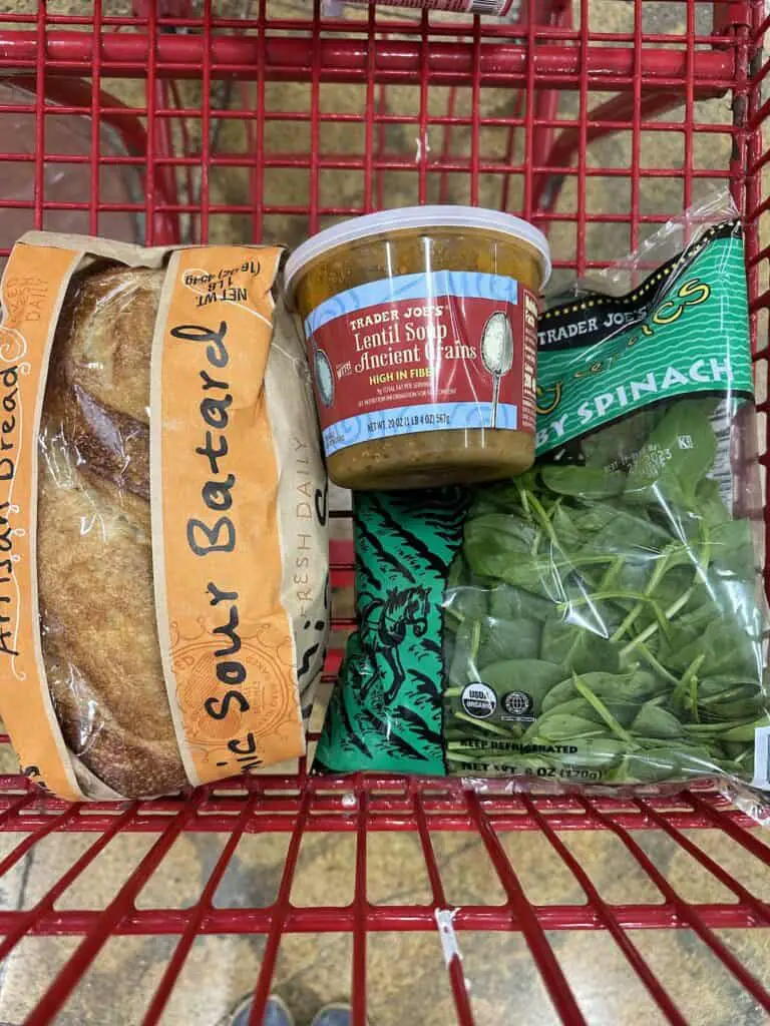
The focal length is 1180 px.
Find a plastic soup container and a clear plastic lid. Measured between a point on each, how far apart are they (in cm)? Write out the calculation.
Plastic soup container: pixel (423, 344), depth ≈ 53.4 cm
Clear plastic lid: pixel (421, 222), depth ≈ 53.3 cm
Gap across the image ≈ 5.4 cm
Depth gap = 53.4 − 53.3 = 0.1 cm
Total distance = √(gap across the image² + depth gap²) = √(5.4² + 0.1²) = 5.4 cm
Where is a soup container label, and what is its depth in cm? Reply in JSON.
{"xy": [424, 357], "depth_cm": 53.4}
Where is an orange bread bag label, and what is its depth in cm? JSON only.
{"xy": [220, 517], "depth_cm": 53.8}
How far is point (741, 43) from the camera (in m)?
0.66
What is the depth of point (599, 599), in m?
0.57
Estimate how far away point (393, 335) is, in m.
0.54
